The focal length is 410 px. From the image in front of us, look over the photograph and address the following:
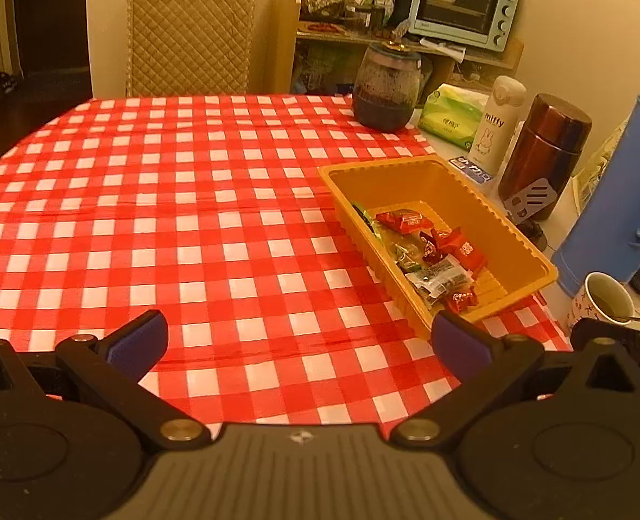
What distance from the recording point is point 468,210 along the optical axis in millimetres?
541

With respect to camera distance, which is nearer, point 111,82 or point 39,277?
point 39,277

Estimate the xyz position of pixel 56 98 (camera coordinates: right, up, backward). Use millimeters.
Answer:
(-1802, 1061, -2179)

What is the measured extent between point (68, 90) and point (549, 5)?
2911 mm

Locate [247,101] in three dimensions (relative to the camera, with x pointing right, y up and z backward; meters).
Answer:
(-0.146, 0.320, -0.768)

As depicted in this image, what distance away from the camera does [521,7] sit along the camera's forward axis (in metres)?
1.193

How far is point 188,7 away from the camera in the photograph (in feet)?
3.484

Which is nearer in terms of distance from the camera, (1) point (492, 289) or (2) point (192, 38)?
(1) point (492, 289)

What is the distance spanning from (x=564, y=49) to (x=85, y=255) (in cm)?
147.1

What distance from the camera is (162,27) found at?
1.073m

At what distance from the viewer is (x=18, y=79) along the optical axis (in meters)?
2.283

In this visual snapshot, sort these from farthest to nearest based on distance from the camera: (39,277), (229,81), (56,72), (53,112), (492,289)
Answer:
(56,72)
(53,112)
(229,81)
(492,289)
(39,277)

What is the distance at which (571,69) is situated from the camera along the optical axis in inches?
41.64

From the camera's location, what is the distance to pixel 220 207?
1.709 ft

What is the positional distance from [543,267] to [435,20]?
1.153 m

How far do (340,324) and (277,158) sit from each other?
319 millimetres

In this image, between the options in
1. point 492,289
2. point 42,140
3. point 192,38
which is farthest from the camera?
point 192,38

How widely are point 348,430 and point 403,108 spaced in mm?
746

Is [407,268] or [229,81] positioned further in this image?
[229,81]

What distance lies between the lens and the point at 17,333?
1.077 ft

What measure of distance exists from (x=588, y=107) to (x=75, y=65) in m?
3.302

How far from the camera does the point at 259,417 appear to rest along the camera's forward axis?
334 millimetres

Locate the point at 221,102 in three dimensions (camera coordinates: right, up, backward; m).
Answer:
(-0.195, 0.312, -0.746)
